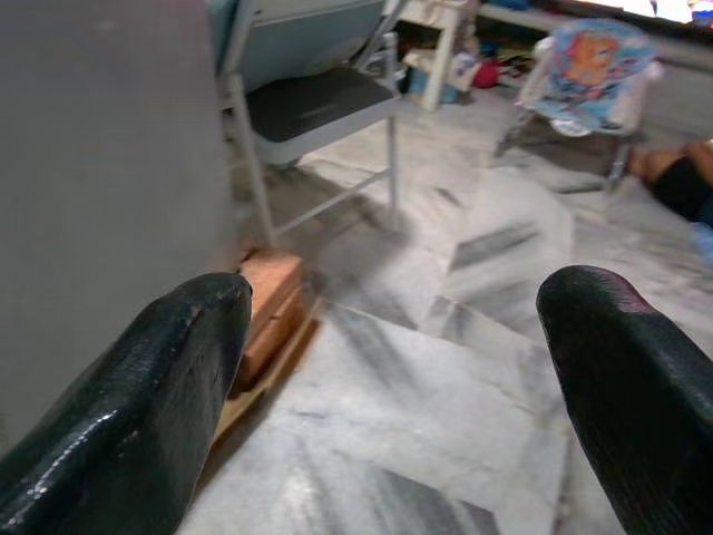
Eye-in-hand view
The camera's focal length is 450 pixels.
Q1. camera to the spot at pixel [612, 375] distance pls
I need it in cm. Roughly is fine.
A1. 7 centimeters.

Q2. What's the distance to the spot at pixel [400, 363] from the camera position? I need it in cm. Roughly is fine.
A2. 96 centimeters.

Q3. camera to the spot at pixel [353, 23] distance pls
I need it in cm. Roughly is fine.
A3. 87 centimeters.

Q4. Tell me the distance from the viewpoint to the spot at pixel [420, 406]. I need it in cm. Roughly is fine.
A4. 89 centimeters.

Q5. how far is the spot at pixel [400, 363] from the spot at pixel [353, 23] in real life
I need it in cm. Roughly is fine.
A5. 69 centimeters.

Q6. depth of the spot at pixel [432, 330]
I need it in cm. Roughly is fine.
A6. 102 centimeters.

